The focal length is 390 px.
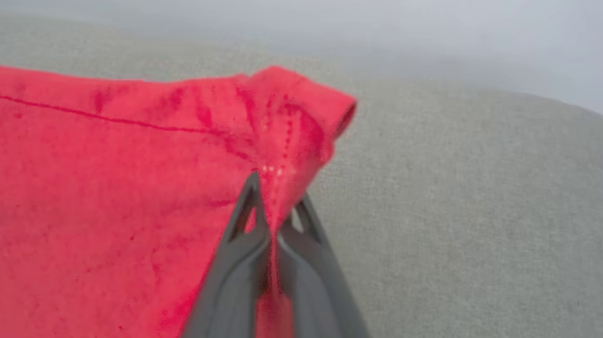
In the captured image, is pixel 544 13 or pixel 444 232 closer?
pixel 444 232

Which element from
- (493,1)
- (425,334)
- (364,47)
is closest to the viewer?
(425,334)

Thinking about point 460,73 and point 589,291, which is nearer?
point 589,291

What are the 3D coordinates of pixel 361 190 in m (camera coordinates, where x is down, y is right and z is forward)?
(0.017, 0.047, 0.312)

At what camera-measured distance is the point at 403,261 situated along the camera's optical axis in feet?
0.939

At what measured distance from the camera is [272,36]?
1.859ft

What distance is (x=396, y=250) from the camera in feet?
0.951

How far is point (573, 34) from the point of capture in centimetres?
49.8

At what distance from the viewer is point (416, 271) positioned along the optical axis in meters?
0.284

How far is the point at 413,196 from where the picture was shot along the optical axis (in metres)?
0.316

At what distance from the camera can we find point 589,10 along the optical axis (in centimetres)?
46.7

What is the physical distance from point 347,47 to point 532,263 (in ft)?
1.246

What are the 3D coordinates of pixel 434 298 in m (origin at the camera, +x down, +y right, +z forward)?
(0.090, 0.091, 0.275)

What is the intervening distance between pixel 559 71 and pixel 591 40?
5.6cm

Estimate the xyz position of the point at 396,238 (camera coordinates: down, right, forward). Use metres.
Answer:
(0.051, 0.070, 0.294)

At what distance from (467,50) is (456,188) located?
11.73 inches

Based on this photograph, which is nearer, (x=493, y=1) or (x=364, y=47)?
(x=493, y=1)

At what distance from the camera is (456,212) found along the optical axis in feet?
1.025

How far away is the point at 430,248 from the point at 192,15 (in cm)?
46.5

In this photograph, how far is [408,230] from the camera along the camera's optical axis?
299 mm

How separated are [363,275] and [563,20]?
428mm

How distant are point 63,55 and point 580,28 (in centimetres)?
59.6

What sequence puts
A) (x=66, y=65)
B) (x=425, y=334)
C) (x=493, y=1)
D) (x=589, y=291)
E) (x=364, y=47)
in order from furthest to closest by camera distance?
(x=364, y=47) → (x=493, y=1) → (x=66, y=65) → (x=589, y=291) → (x=425, y=334)
